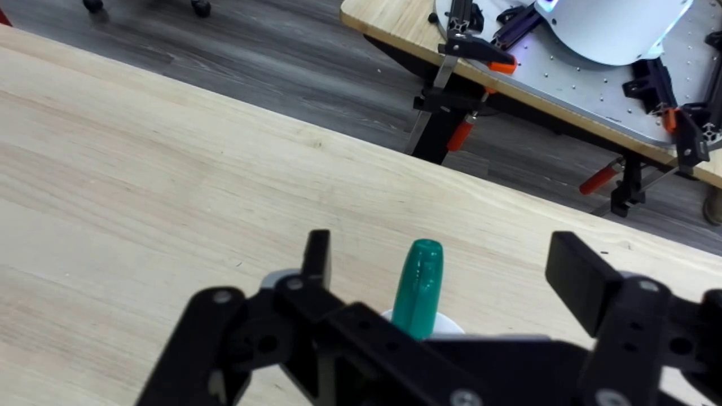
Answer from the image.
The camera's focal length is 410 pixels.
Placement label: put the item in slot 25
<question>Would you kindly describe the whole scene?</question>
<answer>A black gripper is seen over a light wooden tabletop, with a smooth teal object and part of something white and rounded near its jaws. At the upper right, another table holds a metal plate, a white piece of equipment and several clamps. A dark grey wood-look floor is visible between the tables.</answer>
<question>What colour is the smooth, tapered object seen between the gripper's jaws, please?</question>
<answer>Teal green</answer>
<question>Which is closer to the camera if you compare the spot at (533, 111) and the spot located at (421, 287)?</question>
<answer>spot located at (421, 287)</answer>
<question>Depth estimate for the spot at (238, 39), please. Answer in mm. Just the number.</question>
<answer>1599</answer>
<question>nearer the camera? the spot at (195, 224) or the spot at (659, 201)</question>
<answer>spot at (195, 224)</answer>
<question>Which of the spot at (480, 140) and the spot at (500, 55) is at the front, depth-wise?</question>
<answer>spot at (500, 55)</answer>
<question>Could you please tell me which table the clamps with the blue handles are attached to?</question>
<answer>The handles are red-orange; they're on the table at the upper right.</answer>
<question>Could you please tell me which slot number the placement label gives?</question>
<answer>Slot 25</answer>
